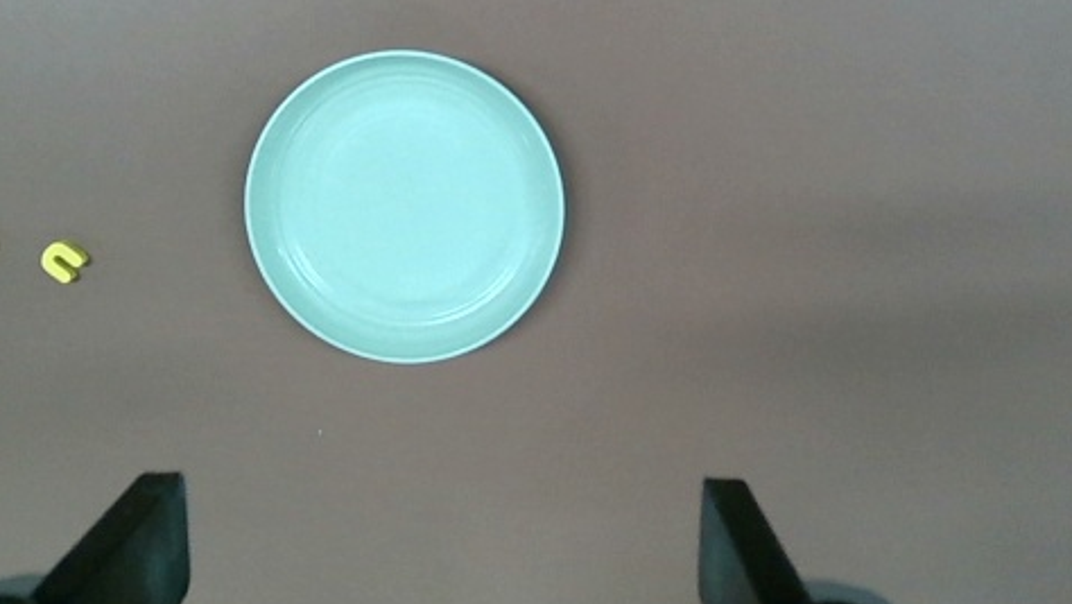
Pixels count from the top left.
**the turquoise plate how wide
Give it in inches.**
7.8 inches.

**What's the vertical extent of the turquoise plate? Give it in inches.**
0.8 inches.

